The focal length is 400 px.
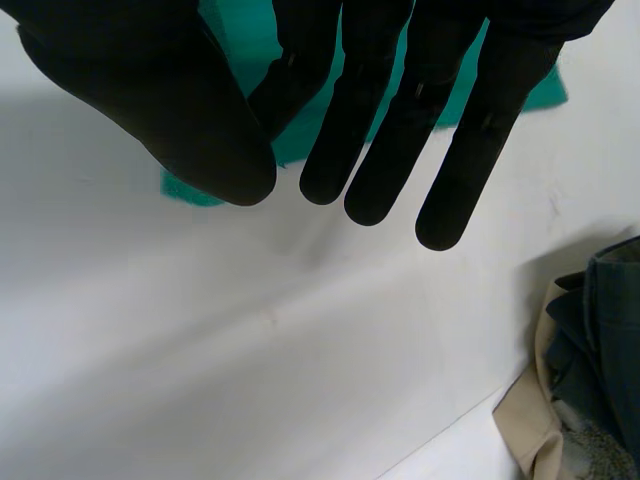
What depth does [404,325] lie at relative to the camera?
25.4 centimetres

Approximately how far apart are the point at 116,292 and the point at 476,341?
23.7 cm

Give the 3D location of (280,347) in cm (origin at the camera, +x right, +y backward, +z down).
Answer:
(-2.0, -21.7, 6.1)

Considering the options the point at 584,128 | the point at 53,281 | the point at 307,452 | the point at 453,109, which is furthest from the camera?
the point at 584,128

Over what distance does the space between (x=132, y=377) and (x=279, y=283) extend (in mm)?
85

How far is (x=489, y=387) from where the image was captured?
291mm

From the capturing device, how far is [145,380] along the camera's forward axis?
0.19m

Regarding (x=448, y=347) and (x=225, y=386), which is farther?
(x=448, y=347)

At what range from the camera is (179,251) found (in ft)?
0.64

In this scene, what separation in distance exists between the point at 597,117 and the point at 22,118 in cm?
43.7

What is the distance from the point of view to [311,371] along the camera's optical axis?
0.23 metres

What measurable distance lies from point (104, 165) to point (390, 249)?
0.17 m

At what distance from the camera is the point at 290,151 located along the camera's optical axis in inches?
8.61

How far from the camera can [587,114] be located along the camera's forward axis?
35.3cm

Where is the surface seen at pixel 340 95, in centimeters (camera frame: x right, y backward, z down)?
(0.9, -14.4, -5.2)

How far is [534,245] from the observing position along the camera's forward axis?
1.031ft

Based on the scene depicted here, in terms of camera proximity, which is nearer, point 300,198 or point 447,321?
point 300,198

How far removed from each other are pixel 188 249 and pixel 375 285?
0.11m

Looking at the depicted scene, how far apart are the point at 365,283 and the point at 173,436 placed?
0.13 m

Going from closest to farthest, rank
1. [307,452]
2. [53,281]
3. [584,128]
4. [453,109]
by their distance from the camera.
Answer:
1. [53,281]
2. [307,452]
3. [453,109]
4. [584,128]

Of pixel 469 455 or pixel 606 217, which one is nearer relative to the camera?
pixel 469 455

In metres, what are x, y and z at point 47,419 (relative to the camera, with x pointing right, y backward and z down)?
(-0.118, -0.171, 0.080)

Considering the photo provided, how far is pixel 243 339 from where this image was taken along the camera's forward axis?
0.682 feet
